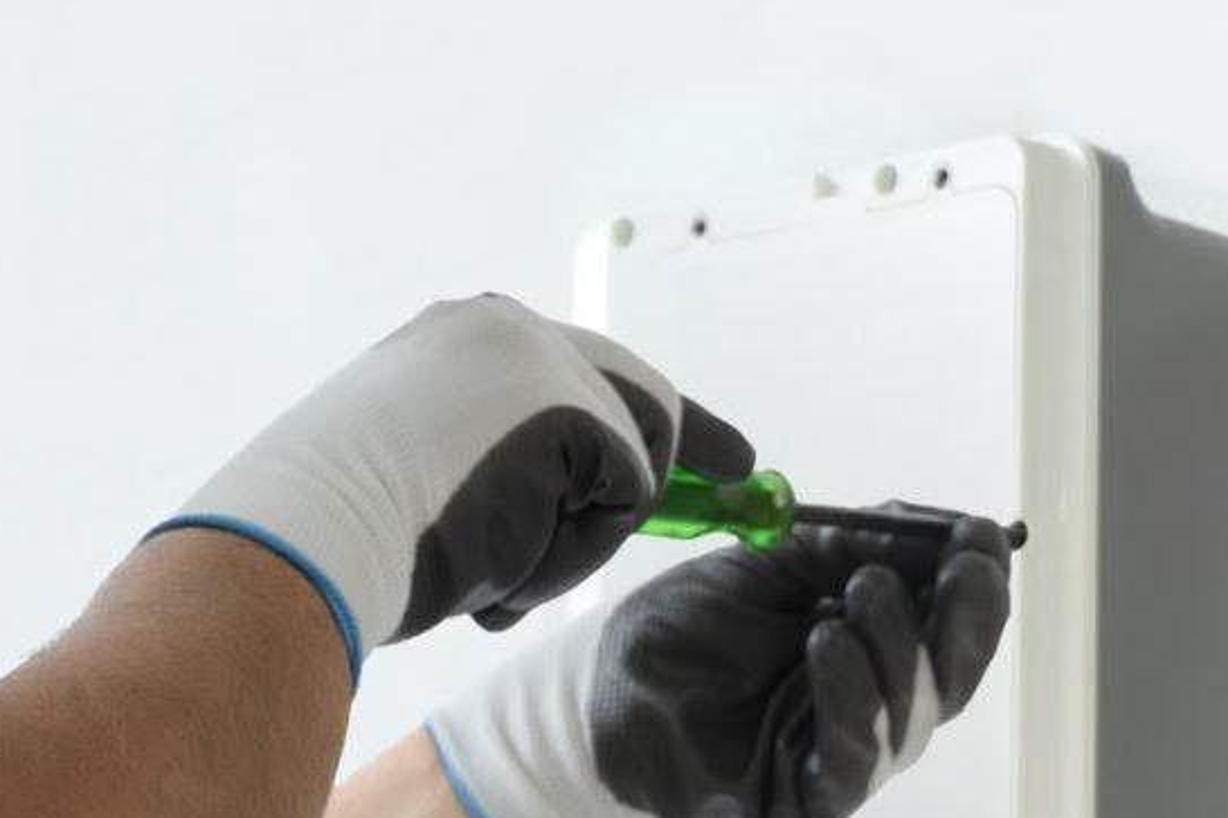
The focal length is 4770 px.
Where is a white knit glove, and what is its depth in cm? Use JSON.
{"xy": [462, 473], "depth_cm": 111.1}
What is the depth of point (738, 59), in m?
1.460
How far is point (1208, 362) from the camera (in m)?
1.309
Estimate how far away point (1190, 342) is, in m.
1.303
